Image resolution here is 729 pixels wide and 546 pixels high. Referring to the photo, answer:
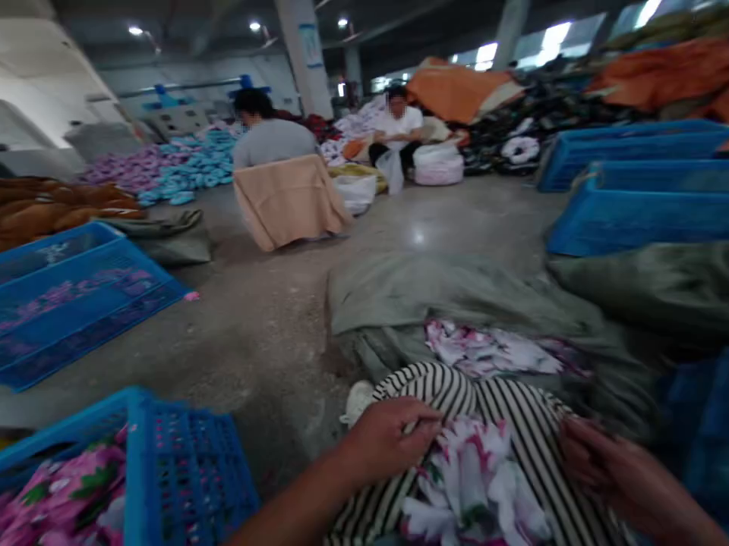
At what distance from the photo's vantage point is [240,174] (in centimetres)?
104.3

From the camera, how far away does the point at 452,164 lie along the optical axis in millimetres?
2084

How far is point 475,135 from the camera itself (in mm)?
2379

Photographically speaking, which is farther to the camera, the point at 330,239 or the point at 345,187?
the point at 345,187

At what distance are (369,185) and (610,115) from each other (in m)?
1.957

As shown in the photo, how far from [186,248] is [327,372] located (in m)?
1.328

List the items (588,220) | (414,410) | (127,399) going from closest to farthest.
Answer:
(414,410) → (127,399) → (588,220)

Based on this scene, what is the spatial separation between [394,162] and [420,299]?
187.9cm

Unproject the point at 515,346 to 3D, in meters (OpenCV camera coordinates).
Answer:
(0.401, 0.261, 0.702)

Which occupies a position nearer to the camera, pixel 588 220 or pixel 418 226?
pixel 588 220

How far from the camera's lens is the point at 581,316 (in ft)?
2.502

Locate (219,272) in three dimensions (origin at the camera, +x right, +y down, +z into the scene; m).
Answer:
(-0.919, -0.005, 1.363)

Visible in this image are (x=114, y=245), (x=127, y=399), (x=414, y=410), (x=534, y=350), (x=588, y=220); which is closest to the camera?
(x=414, y=410)

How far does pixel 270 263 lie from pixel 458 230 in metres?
1.236

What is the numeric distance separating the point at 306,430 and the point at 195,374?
51.4cm

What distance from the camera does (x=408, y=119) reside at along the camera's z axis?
79.60 inches

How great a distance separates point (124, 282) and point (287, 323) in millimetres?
823

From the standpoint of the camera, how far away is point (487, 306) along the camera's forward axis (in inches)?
29.45

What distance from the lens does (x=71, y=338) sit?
2.861 feet

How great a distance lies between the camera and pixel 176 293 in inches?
45.26

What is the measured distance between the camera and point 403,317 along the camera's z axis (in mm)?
737

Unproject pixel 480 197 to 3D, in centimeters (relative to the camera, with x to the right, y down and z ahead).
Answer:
(88.0, -78.0, 189.8)
